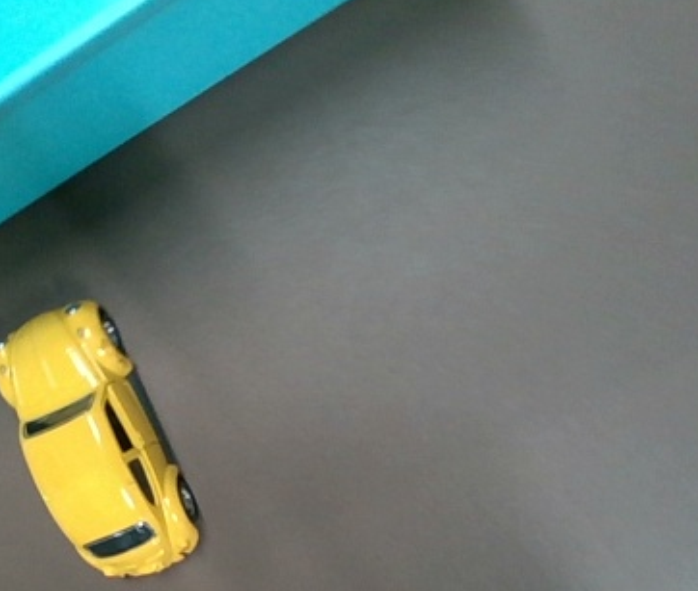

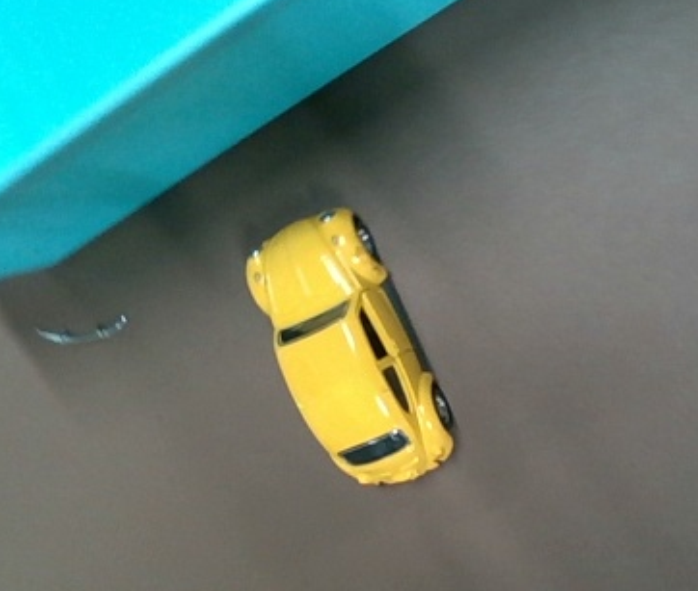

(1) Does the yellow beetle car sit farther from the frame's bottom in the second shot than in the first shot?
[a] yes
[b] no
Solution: [a]
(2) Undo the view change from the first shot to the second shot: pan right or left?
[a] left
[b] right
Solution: [b]
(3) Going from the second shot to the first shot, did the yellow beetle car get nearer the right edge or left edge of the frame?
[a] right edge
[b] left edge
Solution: [b]
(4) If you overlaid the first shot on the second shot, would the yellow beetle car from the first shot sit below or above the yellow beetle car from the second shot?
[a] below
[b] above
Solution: [a]
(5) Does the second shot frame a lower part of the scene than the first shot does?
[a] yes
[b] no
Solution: [a]
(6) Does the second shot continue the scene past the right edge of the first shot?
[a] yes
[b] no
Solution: [b]
